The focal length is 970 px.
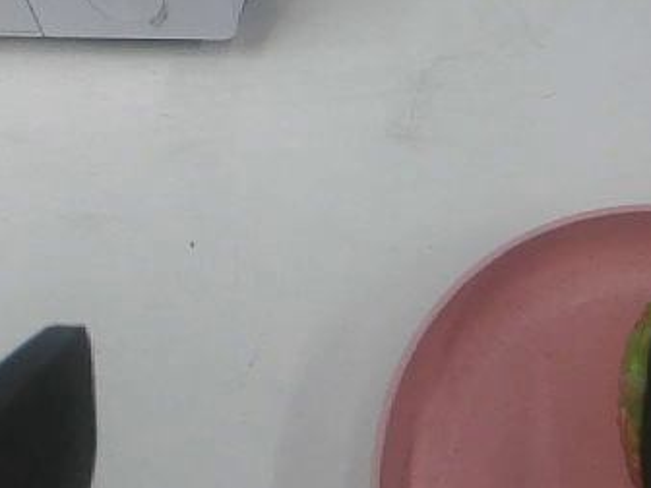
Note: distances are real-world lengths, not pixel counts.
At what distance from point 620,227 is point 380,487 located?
5.14 inches

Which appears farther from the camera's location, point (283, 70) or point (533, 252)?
point (283, 70)

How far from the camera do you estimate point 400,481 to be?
333mm

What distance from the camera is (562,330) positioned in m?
0.360

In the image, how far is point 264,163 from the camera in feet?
1.386

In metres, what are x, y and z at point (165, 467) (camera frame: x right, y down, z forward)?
(-0.056, 0.078, 0.354)

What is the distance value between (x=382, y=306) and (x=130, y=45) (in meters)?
0.191

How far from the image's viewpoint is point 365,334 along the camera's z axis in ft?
1.225

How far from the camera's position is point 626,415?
30.6 centimetres

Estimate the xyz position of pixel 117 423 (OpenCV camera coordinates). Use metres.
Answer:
(-0.075, 0.064, 0.365)

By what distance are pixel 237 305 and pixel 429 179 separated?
0.097 metres

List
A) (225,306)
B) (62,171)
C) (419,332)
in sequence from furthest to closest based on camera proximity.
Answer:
1. (62,171)
2. (225,306)
3. (419,332)

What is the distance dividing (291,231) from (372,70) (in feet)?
0.312

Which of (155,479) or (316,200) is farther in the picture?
(316,200)

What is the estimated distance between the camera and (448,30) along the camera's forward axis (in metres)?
0.456

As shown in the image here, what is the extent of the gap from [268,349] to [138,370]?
0.049 metres

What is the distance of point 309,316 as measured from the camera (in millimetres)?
380

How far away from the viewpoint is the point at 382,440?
1.082 feet

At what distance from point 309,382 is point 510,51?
18.7 centimetres

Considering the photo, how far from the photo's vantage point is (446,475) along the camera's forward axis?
1.112ft

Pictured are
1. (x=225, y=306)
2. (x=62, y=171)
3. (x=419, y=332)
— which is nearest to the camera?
(x=419, y=332)

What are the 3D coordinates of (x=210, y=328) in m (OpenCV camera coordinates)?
(-0.044, 0.032, 0.382)

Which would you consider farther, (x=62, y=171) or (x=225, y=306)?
(x=62, y=171)
